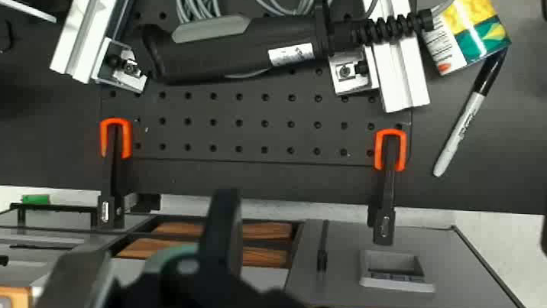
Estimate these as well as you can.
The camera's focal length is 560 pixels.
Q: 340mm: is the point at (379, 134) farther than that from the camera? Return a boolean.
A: true
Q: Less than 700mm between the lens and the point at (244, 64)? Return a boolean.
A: true
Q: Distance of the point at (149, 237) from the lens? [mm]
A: 1102mm
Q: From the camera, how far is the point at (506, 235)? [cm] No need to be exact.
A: 120cm
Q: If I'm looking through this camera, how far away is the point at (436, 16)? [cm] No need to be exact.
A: 47cm
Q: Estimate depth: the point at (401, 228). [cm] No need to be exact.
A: 112cm
